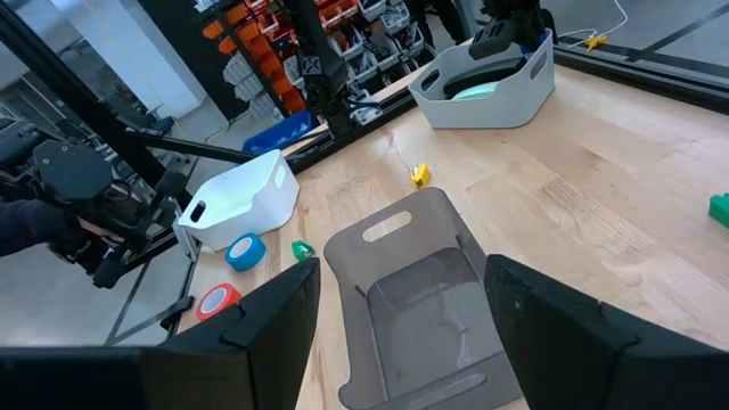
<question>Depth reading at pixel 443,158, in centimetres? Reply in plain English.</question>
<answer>Around 55cm.</answer>
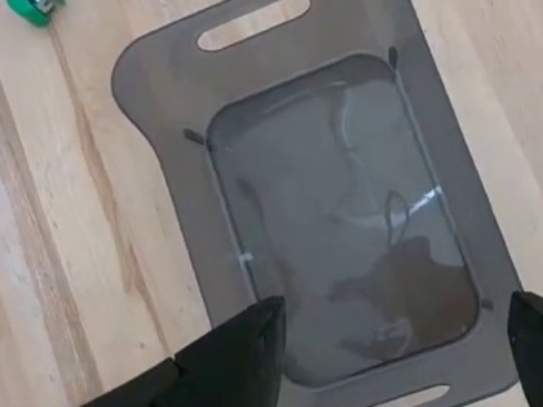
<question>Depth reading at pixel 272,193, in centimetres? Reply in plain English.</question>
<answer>Around 30cm.</answer>
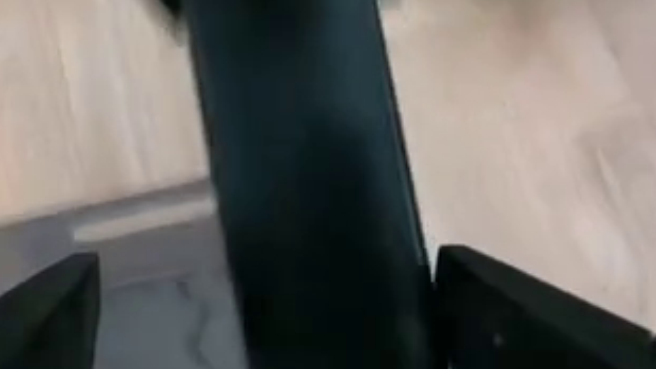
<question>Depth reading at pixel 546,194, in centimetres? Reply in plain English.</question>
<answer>Around 30cm.</answer>
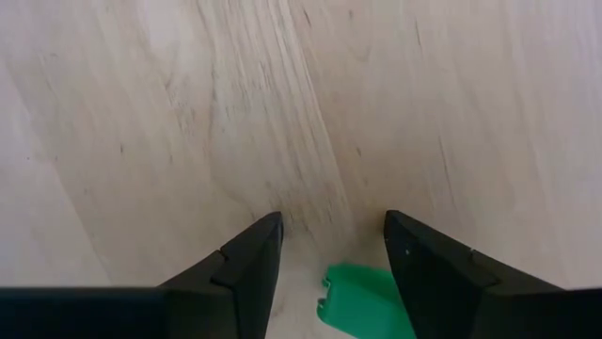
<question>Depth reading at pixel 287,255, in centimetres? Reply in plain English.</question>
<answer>Around 10cm.</answer>
